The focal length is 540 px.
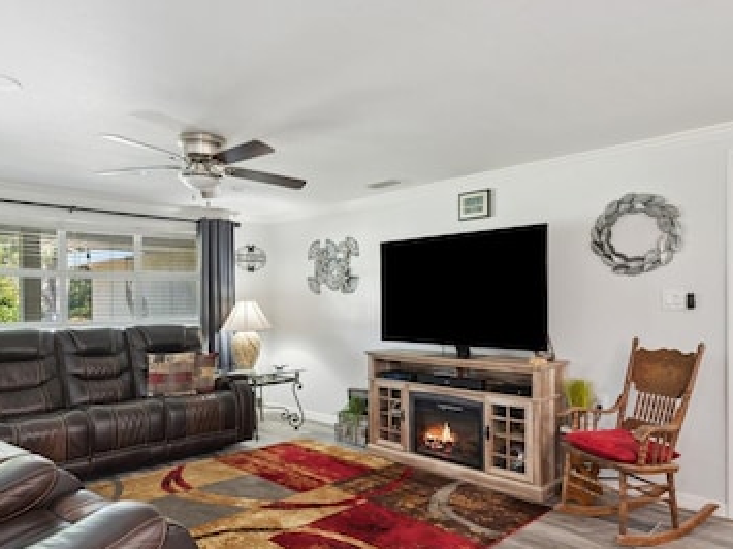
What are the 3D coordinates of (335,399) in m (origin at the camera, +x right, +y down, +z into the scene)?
(-0.34, 1.35, 5.69)

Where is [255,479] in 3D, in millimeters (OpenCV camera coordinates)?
(-799, 1473, 3751)

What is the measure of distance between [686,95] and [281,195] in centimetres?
337

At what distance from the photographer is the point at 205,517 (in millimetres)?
3086

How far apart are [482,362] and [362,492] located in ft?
4.09

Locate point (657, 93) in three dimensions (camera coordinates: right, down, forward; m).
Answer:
(1.46, -0.90, 2.83)

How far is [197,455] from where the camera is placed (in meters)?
4.39

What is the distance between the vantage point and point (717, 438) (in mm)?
3286

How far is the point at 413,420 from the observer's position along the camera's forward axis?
167 inches

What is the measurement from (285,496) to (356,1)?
2.86 metres

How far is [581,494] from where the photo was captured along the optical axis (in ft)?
11.1

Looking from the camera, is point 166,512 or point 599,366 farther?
point 599,366

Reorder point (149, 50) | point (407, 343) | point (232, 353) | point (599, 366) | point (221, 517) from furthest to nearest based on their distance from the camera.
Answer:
point (232, 353), point (407, 343), point (599, 366), point (221, 517), point (149, 50)

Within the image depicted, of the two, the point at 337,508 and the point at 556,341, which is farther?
the point at 556,341

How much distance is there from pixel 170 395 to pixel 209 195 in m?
1.90

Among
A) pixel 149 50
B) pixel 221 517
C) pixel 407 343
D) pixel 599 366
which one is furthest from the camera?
pixel 407 343

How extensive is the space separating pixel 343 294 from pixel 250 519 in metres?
2.90

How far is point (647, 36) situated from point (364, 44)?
3.66 ft

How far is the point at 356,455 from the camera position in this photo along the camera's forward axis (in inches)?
174

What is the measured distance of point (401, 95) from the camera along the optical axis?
2824 mm

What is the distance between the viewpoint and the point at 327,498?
3.40 metres

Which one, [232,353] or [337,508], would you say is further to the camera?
[232,353]

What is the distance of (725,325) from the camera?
10.7 feet
